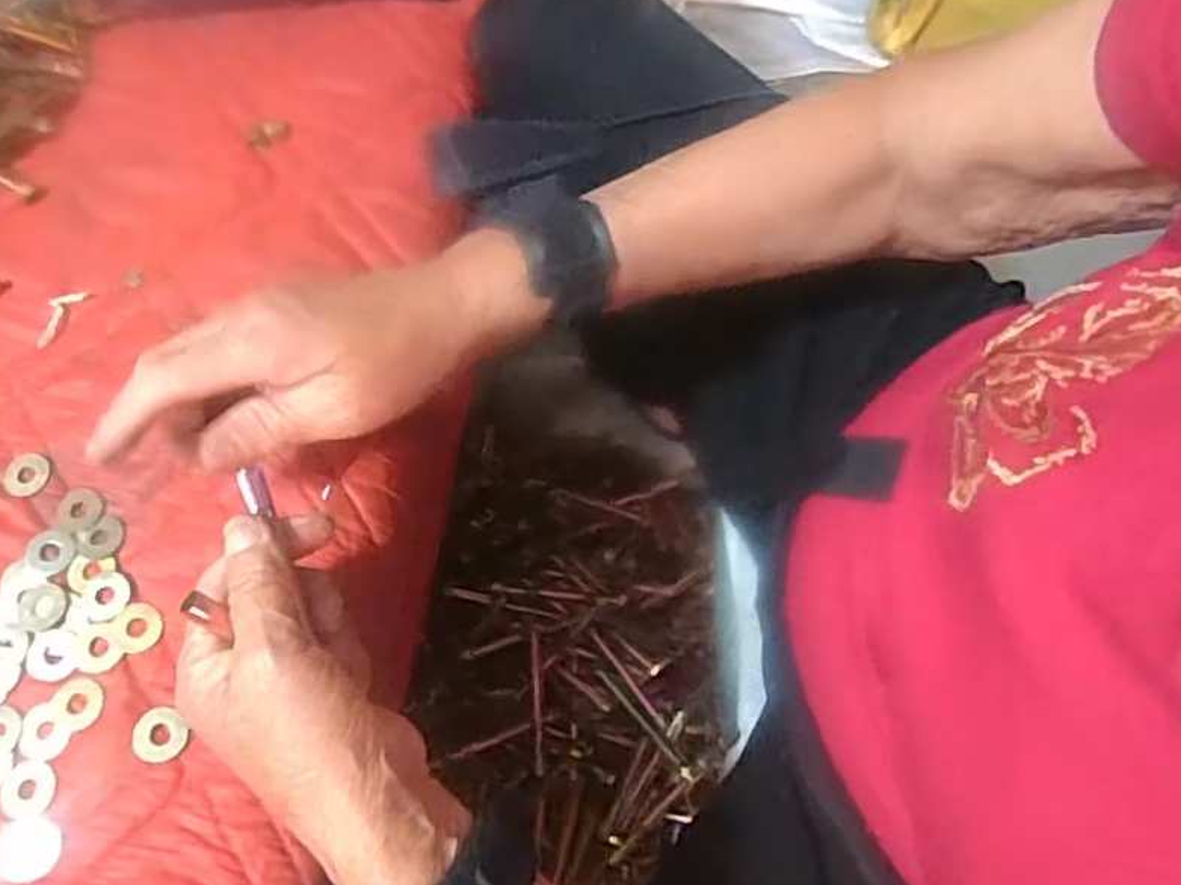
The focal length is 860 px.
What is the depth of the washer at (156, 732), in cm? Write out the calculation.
Opposite edges: (131, 736), (190, 736)
Physical span ≈ 2.4 cm
Span in pixels = 190 - 131 = 59 px
Depth = focal length * physical span / span in pixels = 860 * 2.4 / 59 = 35.0 cm
